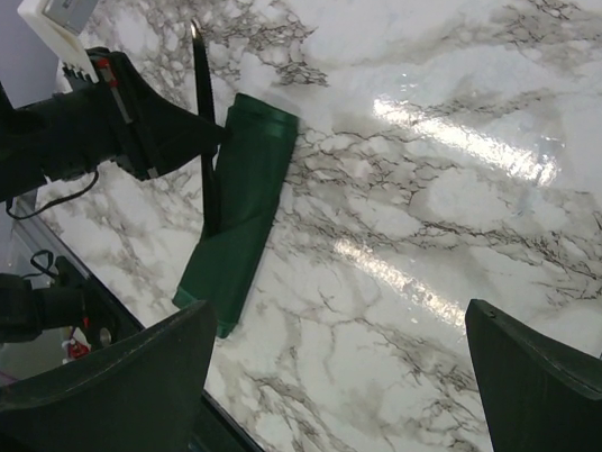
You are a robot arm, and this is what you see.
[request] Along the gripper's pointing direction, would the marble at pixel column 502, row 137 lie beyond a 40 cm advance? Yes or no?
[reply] no
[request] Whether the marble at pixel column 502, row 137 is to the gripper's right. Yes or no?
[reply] yes
